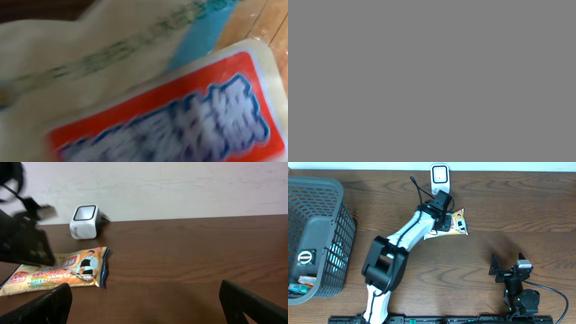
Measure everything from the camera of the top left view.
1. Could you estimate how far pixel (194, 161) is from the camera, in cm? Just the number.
10.2
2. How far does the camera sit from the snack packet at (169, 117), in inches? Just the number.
4.0
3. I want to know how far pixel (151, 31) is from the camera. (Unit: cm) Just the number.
10.0
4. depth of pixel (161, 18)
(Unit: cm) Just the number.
9.9
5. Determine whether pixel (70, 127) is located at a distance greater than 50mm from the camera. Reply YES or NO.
YES
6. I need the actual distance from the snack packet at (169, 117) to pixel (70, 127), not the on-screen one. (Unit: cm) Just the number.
3.6
